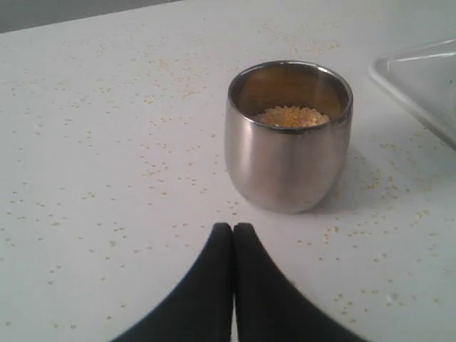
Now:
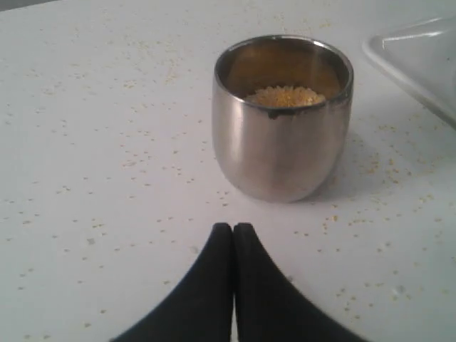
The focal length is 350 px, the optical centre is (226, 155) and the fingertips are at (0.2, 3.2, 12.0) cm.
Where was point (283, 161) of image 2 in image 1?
[288, 175]
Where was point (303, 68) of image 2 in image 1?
[309, 90]
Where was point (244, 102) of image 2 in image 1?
[254, 122]
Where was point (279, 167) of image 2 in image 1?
[285, 180]
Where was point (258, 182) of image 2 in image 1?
[266, 193]
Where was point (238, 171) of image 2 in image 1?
[247, 183]
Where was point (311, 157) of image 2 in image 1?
[313, 172]
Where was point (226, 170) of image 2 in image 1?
[236, 182]
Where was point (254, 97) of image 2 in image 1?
[263, 115]
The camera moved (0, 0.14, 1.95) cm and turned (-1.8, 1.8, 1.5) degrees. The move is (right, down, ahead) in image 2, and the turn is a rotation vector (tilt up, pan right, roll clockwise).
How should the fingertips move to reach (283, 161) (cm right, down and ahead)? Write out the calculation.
In image 1: (288, 175)
Lens distortion: small
Without the rotation = (288, 175) rotated by (1.8, -1.8, -1.5) degrees = (277, 162)
Disparity in x = 277 - 283 = -6 px, too small to triangulate
Depth by eye ~ 17.1 cm
Right of the camera = (x - centre x) * depth / focal length = (283 - 226) * 17.1 / 350 = 2.8 cm
Down from the camera = (y - centre y) * depth / focal length = (161 - 155) * 17.1 / 350 = 0.3 cm
Offset = (right, down, depth) - fingertips = (2.8, 0.3, 17.1) - (0.2, 3.2, 12.0) = (2.6, -2.9, 5.1) cm
Would closing now pinch that exact spot? no
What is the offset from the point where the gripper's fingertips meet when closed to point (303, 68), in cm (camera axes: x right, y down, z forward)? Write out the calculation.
In image 1: (309, 90)
Lens distortion: small
Without the rotation = (309, 90) rotated by (1.8, -1.8, -1.5) degrees = (296, 77)
Disparity in y = 77 - 68 = 9 px, too small to triangulate
Depth by eye ~ 19.8 cm
Right of the camera = (x - centre x) * depth / focal length = (303 - 226) * 19.8 / 350 = 4.4 cm
Down from the camera = (y - centre y) * depth / focal length = (68 - 155) * 19.8 / 350 = -4.9 cm
Offset = (right, down, depth) - fingertips = (4.4, -4.9, 19.8) - (0.2, 3.2, 12.0) = (4.2, -8.1, 7.8) cm
Would closing now pinch that exact spot? no
